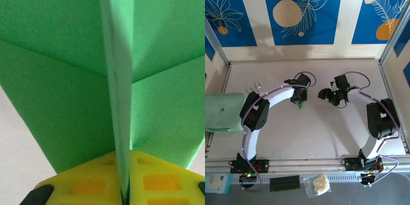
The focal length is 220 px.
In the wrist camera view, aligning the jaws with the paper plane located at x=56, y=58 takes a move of 0.030 metres to the left and 0.040 metres up.
